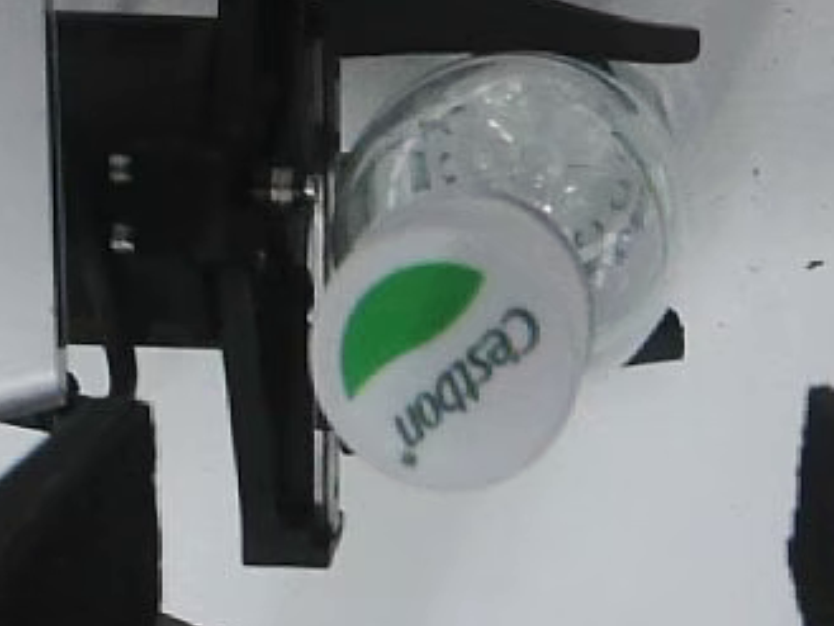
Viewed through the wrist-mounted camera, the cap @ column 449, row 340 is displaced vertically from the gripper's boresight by 6 mm up.
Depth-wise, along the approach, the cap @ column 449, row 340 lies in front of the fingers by 19 mm.
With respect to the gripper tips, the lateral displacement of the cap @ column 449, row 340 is 3 mm left.
